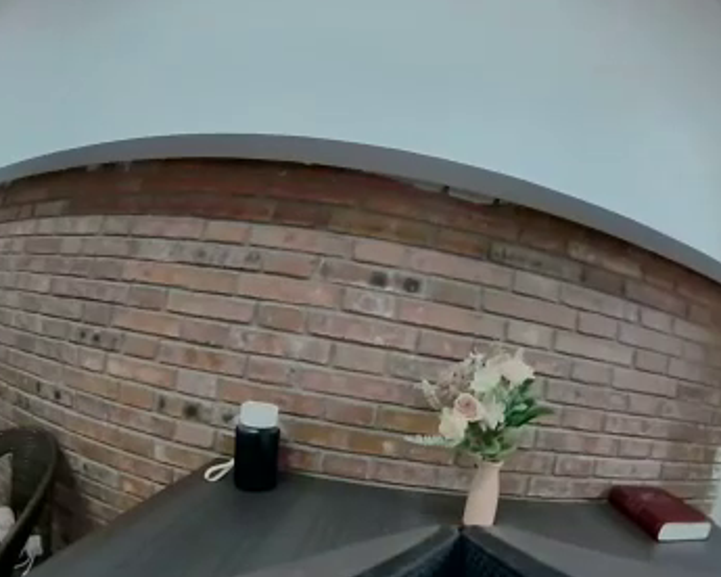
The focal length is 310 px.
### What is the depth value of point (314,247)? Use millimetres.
~731 millimetres.

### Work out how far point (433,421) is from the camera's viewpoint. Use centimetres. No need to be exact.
~62 centimetres.

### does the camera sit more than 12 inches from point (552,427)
Yes.

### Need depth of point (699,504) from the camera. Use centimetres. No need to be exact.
~43 centimetres.

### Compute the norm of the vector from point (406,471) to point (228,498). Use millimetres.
~358 millimetres.

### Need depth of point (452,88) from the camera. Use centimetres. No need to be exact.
~63 centimetres.

